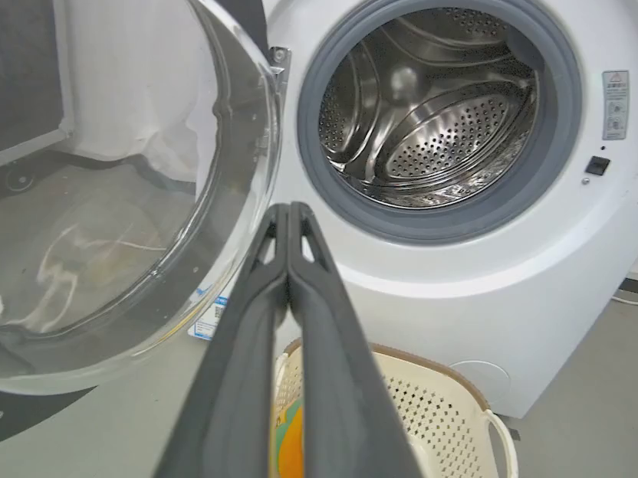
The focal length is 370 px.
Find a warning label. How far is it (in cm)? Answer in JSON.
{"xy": [616, 76], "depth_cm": 39.7}
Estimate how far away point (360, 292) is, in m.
0.560
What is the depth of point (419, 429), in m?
0.576
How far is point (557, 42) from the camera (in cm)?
39.2
